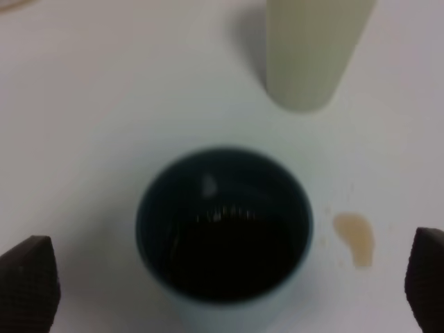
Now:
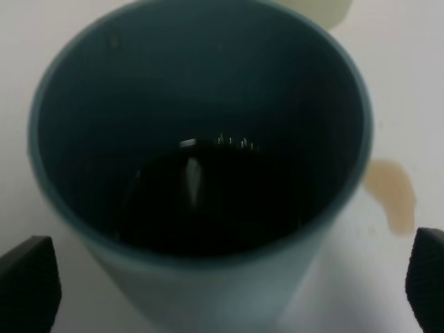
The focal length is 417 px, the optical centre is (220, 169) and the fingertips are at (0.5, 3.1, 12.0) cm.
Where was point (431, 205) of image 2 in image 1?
[385, 247]
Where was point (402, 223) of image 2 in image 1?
[363, 260]
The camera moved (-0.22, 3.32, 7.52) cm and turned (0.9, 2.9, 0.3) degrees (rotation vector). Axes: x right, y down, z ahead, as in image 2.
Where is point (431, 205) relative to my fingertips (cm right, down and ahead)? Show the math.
Match in image 1: (385, 247)
Lens distortion: small
Corrected for the turn = (385, 247) rotated by (-0.9, -2.9, -0.3) degrees = (362, 251)
Shift in x = 362 - 431 = -69 px
Pixels from centre = 362 - 220 = 142 px
Depth = (focal length * move right - pixels from centre * move ahead) / shift = (417 * (-0.22) - 142 * 7.52) / (-69) = (-91.74 - 1067.84) / (-69) = -1159.58 / (-69) = 16.8 cm
Right of the camera = (x - centre x) * depth / focal length = (431 - 220) * 16.8 / 417 = 8.5 cm
Down from the camera = (y - centre y) * depth / focal length = (205 - 169) * 16.8 / 417 = 1.5 cm
Offset = (right, down, depth) - fingertips = (8.5, 1.5, 16.8) - (0.5, 3.1, 12.0) = (8.0, -1.6, 4.8) cm
Between the fingers? no
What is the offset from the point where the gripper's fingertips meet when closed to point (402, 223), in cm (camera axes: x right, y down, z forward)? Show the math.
Match in image 1: (363, 260)
Lens distortion: small
Corrected for the turn = (363, 260) rotated by (-0.9, -2.9, -0.3) degrees = (341, 265)
Shift in x = 341 - 402 = -61 px
Pixels from centre = 341 - 220 = 121 px
Depth = (focal length * move right - pixels from centre * move ahead) / shift = (417 * (-0.22) - 121 * 7.52) / (-61) = (-91.74 - 909.92) / (-61) = -1001.66 / (-61) = 16.4 cm
Right of the camera = (x - centre x) * depth / focal length = (402 - 220) * 16.4 / 417 = 7.2 cm
Down from the camera = (y - centre y) * depth / focal length = (223 - 169) * 16.4 / 417 = 2.1 cm
Offset = (right, down, depth) - fingertips = (7.2, 2.1, 16.4) - (0.5, 3.1, 12.0) = (6.7, -1.0, 4.4) cm
Between the fingers? no
